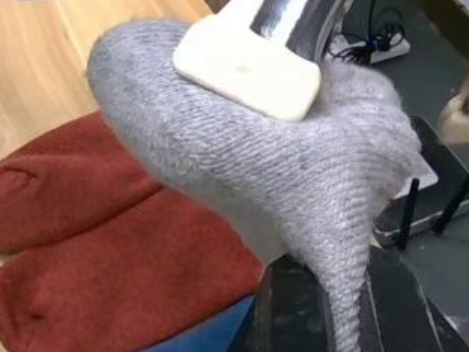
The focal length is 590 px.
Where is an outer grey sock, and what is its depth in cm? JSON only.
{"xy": [301, 187], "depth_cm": 8.8}
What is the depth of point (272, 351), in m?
0.066
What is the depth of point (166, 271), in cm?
30.3
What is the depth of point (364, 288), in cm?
7.7
